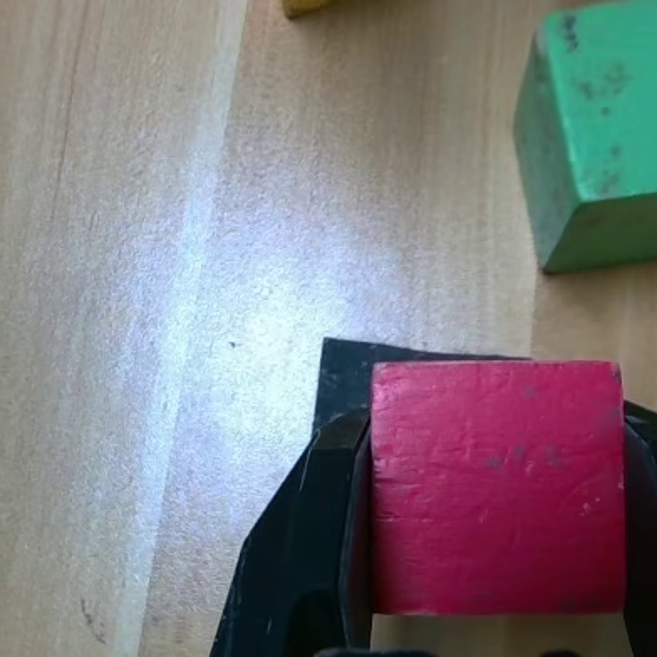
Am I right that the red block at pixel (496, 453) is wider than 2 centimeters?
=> yes
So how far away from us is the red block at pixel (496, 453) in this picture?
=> 10.5 centimeters
